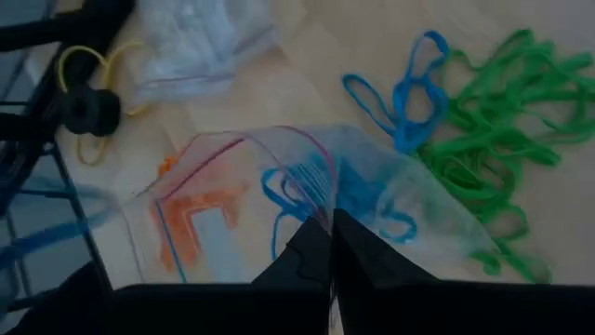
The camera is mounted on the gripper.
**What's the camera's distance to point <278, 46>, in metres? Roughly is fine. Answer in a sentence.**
In this image, the depth of point <278, 46> is roughly 0.30 metres.

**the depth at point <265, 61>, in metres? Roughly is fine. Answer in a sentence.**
Measured from the camera, point <265, 61> is 0.31 metres away.

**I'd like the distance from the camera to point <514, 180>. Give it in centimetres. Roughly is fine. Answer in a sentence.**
Relative to the camera, point <514, 180> sits at a depth of 20 centimetres.

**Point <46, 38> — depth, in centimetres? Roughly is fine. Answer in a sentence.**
In this image, the depth of point <46, 38> is roughly 39 centimetres.

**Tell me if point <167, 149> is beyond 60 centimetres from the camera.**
No.

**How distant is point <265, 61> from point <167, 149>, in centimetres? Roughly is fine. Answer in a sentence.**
The real-world distance between point <167, 149> and point <265, 61> is approximately 16 centimetres.

